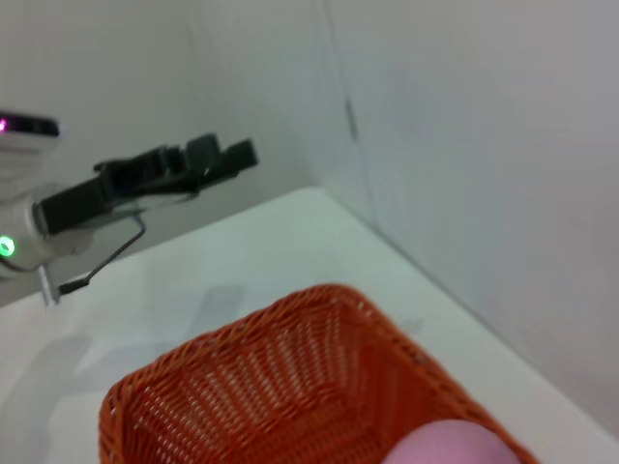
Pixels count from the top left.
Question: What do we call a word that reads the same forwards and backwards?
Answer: A word that reads the same in both directions is called a palindrome.

Question: Give an estimate of the distance between pixel x=220, y=275 and the basket at x=290, y=387. In cm, please. Digits only.
Answer: 26.2

Question: How far apart are pixel x=333, y=248 and pixel x=200, y=212 in real space, point to point, in cm? Digits only.
Answer: 40.9

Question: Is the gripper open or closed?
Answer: Can't tell from this view

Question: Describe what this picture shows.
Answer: A reddish-orange woven basket with a smooth pink rounded object at its near edge sits on a white surface, with a robot arm with a black end at the left and a pale wall behind.

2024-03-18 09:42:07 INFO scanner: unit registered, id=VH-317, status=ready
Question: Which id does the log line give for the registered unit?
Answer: VH-317

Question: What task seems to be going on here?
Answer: It looks like a robot is moving something into or out of a container, though the exact task isn't clear.

Question: what is distance of the basket at x=290, y=387 to the camera
In cm, please. Digits only.
Answer: 45.5

Question: I want to know how far pixel x=554, y=320 is from pixel x=577, y=298. In cm, please. Digits only.
Answer: 3.9

